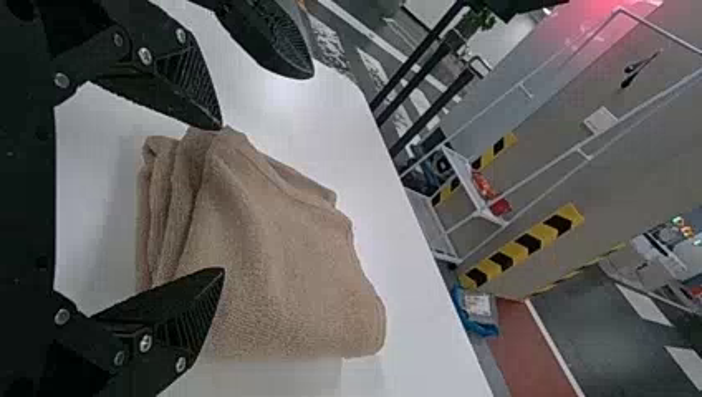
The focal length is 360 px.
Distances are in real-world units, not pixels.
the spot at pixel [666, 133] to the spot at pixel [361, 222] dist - 1.89 m
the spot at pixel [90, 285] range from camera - 0.23 m
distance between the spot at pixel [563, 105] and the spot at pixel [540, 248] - 0.85 m
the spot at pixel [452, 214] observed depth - 2.45 m
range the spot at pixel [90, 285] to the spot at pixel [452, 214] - 2.37 m
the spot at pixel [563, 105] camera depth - 2.09 m
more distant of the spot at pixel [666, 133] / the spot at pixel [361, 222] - the spot at pixel [666, 133]
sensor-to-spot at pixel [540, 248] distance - 2.00 m
